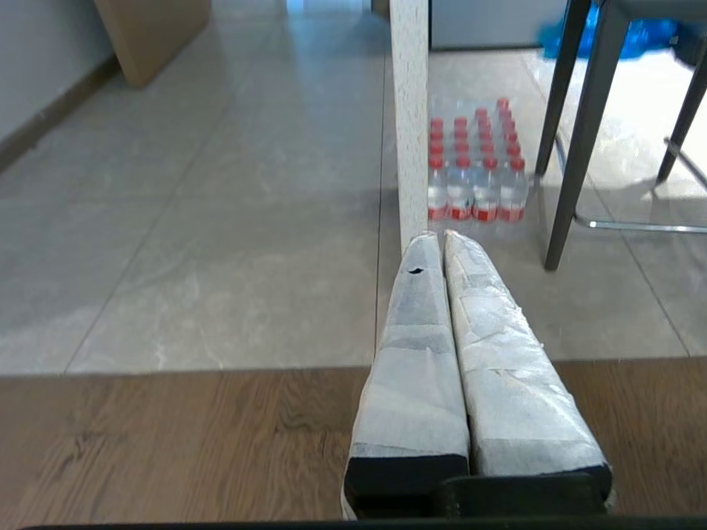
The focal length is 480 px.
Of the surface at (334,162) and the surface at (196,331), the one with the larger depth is the surface at (334,162).
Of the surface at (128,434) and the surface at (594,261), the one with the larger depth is the surface at (594,261).
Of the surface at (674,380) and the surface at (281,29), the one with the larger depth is the surface at (281,29).
